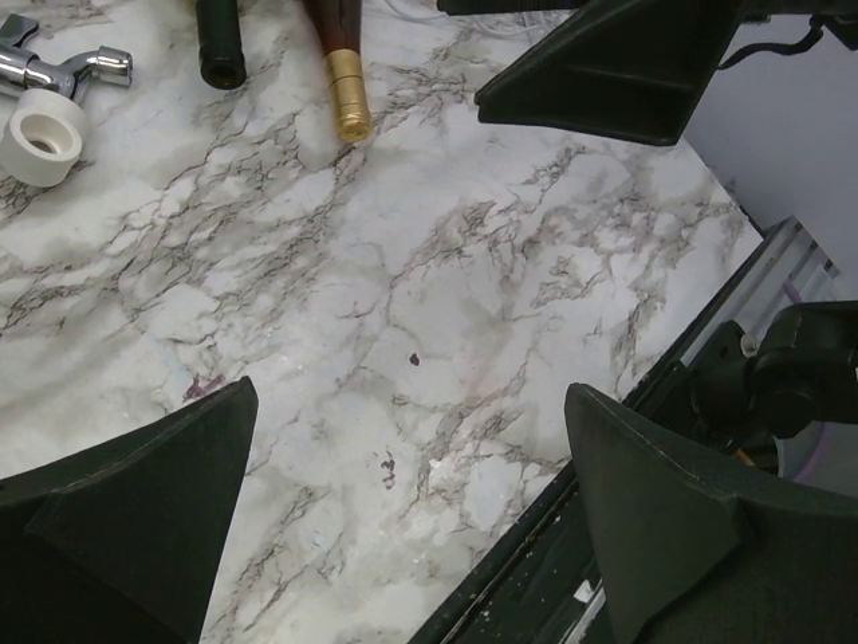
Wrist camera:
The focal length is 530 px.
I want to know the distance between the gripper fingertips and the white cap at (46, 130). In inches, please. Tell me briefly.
approx 11.7 inches

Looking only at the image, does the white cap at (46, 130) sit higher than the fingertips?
yes

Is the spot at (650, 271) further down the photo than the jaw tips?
no

